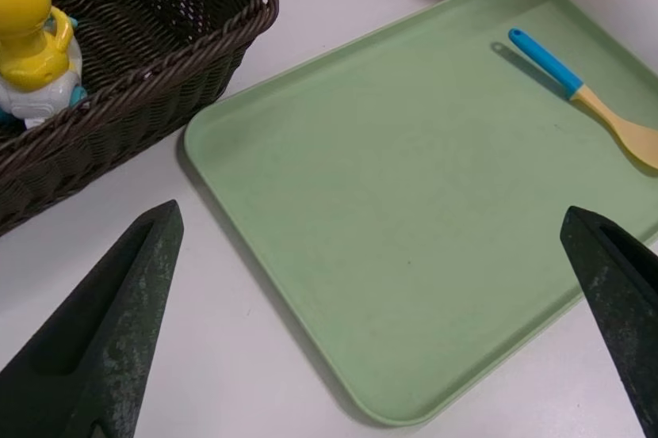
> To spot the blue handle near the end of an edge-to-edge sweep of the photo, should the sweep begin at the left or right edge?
left
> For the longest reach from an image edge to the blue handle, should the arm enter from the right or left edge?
left
